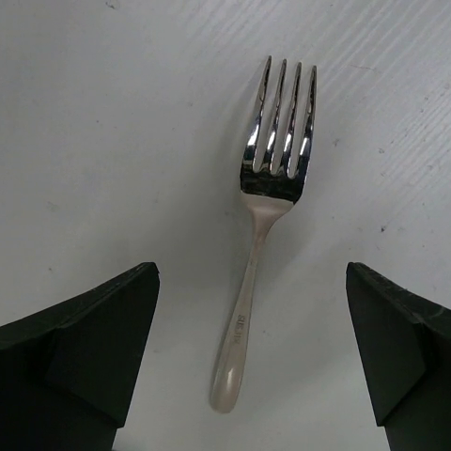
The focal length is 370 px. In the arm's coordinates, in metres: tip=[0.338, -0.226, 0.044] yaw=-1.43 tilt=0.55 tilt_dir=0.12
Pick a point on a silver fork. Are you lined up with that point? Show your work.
Silver fork: at (272, 183)
Where the gripper would land: (250, 245)
Gap right in the image ≈ 0.011 m
Gap up in the image ≈ 0.033 m
Image right, in the arm's axes = (cos(yaw), sin(yaw)) = (cos(-1.43), sin(-1.43)) = (0.140, -0.990)
Image up, in the arm's axes = (-sin(yaw), cos(yaw)) = (0.990, 0.140)
Move = gap right · image right + gap up · image up = 0.011 · (0.140, -0.990) + 0.033 · (0.990, 0.140) = (0.034, -0.006) m
Goal = tip + move = (0.338, -0.226) + (0.034, -0.006) = (0.372, -0.232) m
Distance to move = √(0.034² + (-0.006)²) = 0.035 m
Lined up (within 0.02 m)? 0.035 ≥ 0.02, so no
